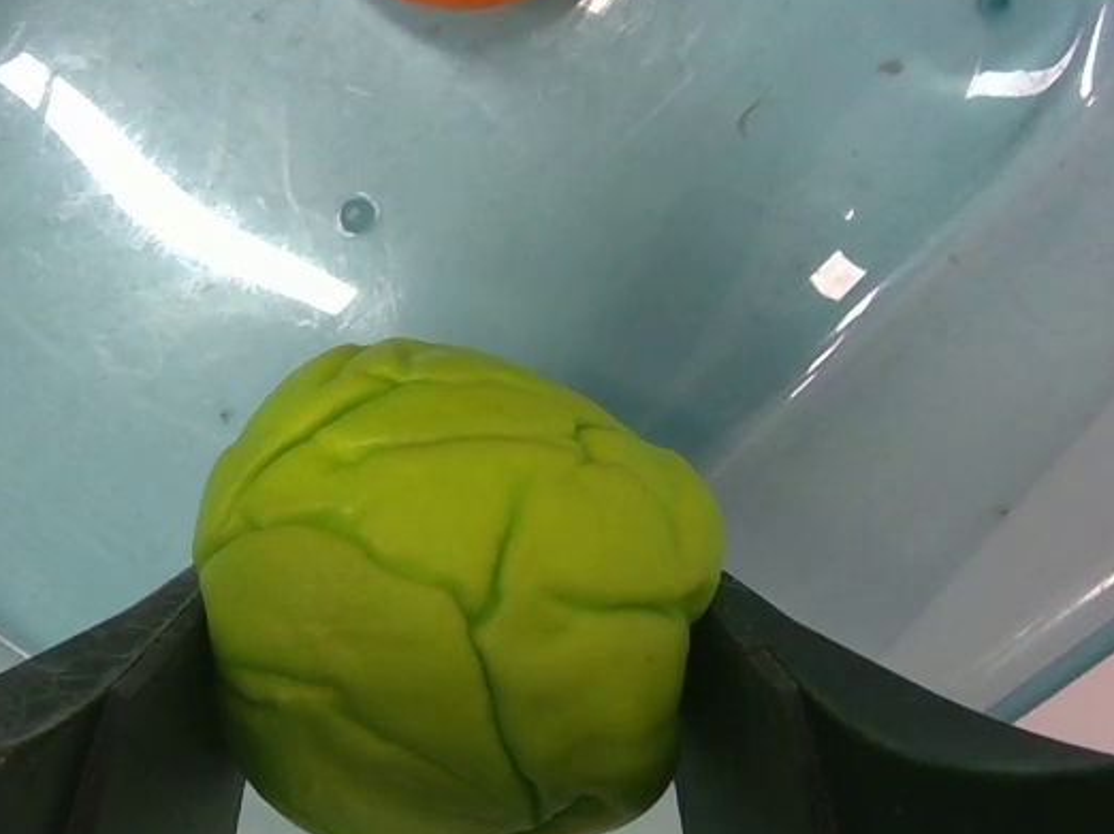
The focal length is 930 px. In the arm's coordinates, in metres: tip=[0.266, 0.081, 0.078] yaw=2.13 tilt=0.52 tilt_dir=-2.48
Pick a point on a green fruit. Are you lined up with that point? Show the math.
Green fruit: pixel (457, 512)
Spot straight below the gripper: (460, 559)
Error right in the image ≈ 0.003 m
Error up in the image ≈ 0.026 m
Image right, in the arm's axes = (cos(yaw), sin(yaw)) = (cos(2.13), sin(2.13)) = (-0.531, 0.848)
Image up, in the arm's axes = (-sin(yaw), cos(yaw)) = (-0.848, -0.531)
Move = error right × image right + error up × image up = 0.003 × (-0.531, 0.848) + 0.026 × (-0.848, -0.531) = (-0.024, -0.011) m
New position = tip + move = (0.266, 0.081) + (-0.024, -0.011) = (0.242, 0.070) m
Distance to move = √((-0.024)² + (-0.011)²) = 0.026 m
Lined up (within 0.02 m)? 0.026 ≥ 0.02, so no
